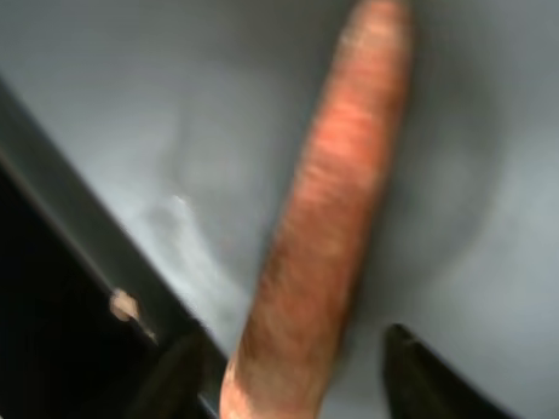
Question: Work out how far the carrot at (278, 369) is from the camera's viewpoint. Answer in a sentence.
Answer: I'd estimate 9.5 cm.

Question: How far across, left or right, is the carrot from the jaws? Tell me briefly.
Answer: Approximately 0.3 cm to the left.

